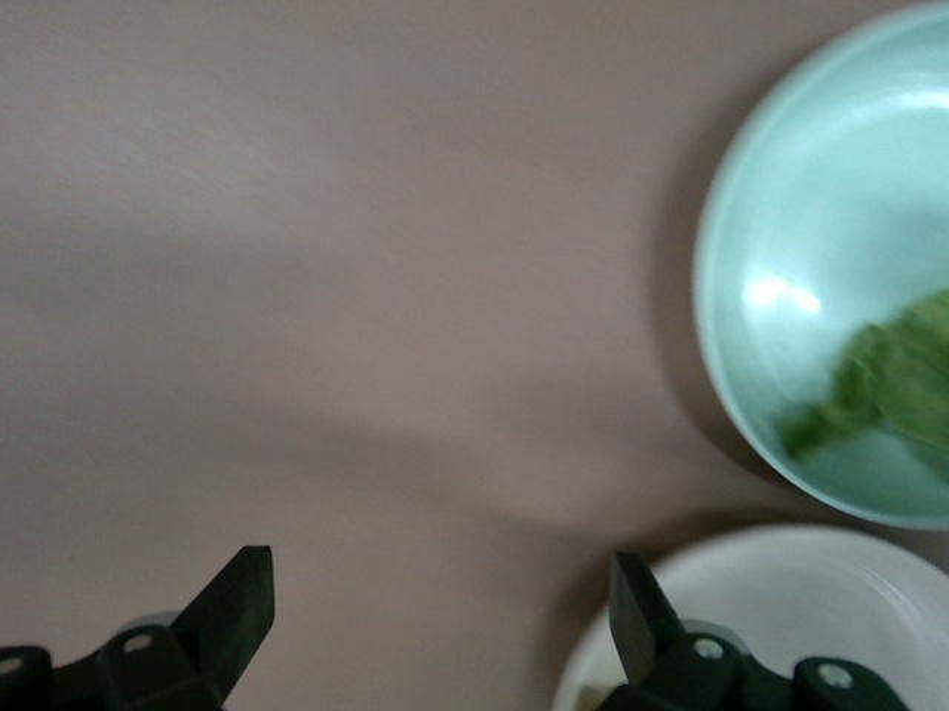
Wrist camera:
- the beige plate near (801, 624) less than 4 inches from the end effector fingertips
- Nope.
- Sideways move to line up with the lettuce near (890, 391), please.
- About 7 inches to the right.
- Is the mint plate near (831, 208) on the left or right of the gripper as seen in the photo?
- It's right for the mint plate near (831, 208).
- if the hand moves 2 inches straight ahead, does it still fall short of the lettuce near (890, 391)
- Yep.
- Which vertical way does the arm shift, in its camera's picture, to aim straight at the mint plate near (831, 208)?
- Shift up.
- The mint plate near (831, 208) — how far ahead of the fingertips along the approach axis?
- I'd say 3 inches.
